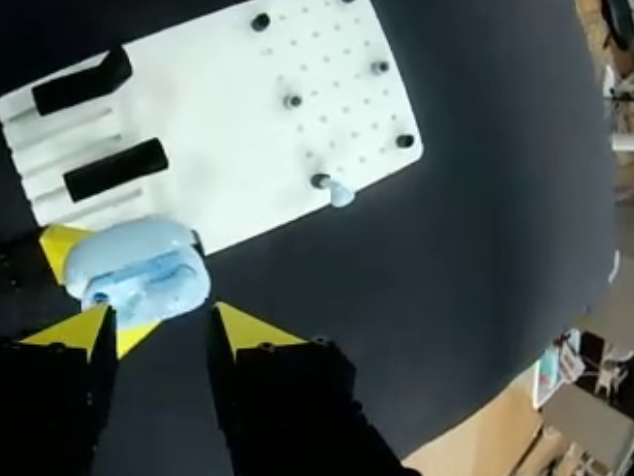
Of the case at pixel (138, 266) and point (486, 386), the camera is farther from point (486, 386).
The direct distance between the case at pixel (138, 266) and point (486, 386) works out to 46 cm.
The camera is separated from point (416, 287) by 37 cm.
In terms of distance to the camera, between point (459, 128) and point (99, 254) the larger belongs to point (459, 128).
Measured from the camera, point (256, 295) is 31 cm away.
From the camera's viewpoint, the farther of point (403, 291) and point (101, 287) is point (403, 291).
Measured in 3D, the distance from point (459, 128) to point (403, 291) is 15 cm.
